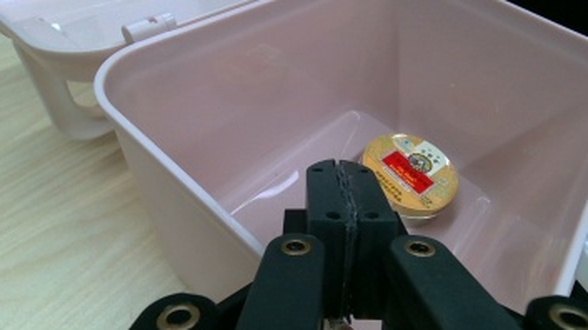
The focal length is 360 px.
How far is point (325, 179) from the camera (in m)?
0.109
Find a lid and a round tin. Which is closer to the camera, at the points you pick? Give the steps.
Lid: pixel (69, 12), depth ≈ 22.1 cm
Round tin: pixel (410, 165), depth ≈ 25.8 cm
Depths: 22.1 < 25.8
Closer: lid
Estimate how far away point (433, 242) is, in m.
0.076
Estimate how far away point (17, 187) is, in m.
0.231
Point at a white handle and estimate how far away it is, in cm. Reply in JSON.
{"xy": [82, 122], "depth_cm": 22.8}
